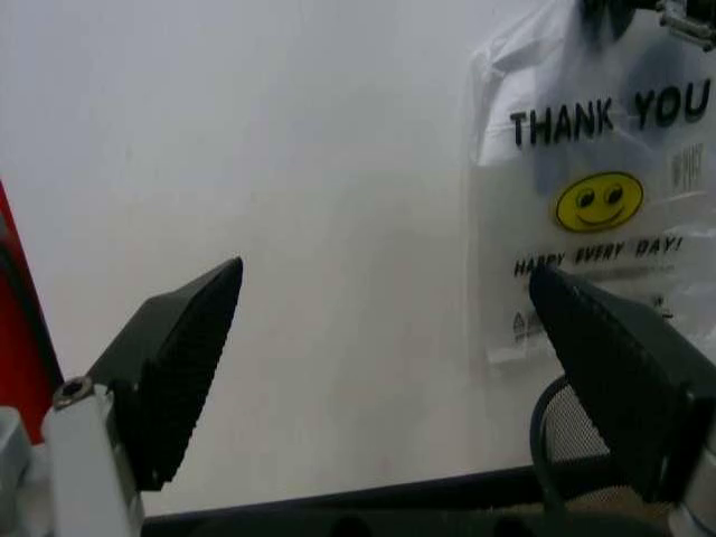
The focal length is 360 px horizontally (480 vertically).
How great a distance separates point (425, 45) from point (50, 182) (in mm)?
535

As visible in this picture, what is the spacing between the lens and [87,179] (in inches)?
19.92

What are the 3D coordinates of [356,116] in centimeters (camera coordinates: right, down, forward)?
(-0.2, -15.3, 47.8)

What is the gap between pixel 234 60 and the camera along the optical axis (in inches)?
18.40

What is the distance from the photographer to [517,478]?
22.73 inches

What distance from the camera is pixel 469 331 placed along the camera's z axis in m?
0.528

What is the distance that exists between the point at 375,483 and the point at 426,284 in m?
0.267

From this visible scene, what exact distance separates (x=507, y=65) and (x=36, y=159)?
636mm

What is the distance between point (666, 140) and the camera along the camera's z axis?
45.5cm

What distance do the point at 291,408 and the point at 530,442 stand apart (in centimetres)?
37.1

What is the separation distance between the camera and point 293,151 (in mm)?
490

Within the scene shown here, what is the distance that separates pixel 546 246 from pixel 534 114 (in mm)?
130

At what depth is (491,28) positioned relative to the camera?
45.1cm

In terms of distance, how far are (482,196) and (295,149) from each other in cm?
24.9

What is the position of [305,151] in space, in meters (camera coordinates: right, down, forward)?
(-0.070, -0.122, 0.490)

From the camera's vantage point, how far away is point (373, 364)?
1.815 feet

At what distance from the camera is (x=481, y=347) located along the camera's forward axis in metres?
0.532

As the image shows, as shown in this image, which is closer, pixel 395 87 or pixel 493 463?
pixel 395 87

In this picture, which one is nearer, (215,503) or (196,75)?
(196,75)

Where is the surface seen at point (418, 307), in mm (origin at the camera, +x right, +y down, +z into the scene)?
(88, 38, 531)
